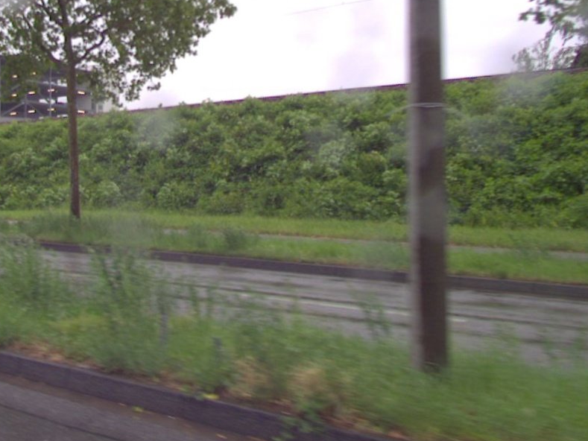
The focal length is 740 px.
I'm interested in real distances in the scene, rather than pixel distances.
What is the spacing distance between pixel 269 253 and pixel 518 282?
13.7 ft

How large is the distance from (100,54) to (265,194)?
10026mm

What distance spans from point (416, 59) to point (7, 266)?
4436 mm

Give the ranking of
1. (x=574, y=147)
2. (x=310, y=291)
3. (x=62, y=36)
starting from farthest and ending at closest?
1. (x=574, y=147)
2. (x=62, y=36)
3. (x=310, y=291)

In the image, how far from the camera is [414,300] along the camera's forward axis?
12.7 meters

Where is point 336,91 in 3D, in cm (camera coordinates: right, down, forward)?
(208, -641, 3910)

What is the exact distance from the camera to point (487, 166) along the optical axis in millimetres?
27855

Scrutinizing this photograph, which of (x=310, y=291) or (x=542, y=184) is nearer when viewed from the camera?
(x=310, y=291)

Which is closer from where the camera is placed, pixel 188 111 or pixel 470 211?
pixel 470 211

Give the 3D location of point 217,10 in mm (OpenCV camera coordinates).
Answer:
(-1679, -4540, 16263)

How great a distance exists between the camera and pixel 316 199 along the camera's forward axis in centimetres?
2758

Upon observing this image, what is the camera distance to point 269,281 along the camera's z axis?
1377 centimetres

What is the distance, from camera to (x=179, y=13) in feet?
55.7

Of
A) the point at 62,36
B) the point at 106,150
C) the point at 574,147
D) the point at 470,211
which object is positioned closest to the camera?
the point at 62,36

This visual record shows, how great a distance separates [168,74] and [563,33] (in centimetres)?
4513

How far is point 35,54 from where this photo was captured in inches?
785

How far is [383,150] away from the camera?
98.5 ft

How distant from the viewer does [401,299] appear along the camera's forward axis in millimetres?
12998

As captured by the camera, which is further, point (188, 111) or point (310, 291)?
point (188, 111)

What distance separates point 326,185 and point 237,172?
18.6ft

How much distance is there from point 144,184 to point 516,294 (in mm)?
25011

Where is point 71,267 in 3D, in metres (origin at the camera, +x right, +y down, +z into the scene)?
(-2.22, 0.48, 7.26)

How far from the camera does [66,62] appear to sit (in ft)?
60.9
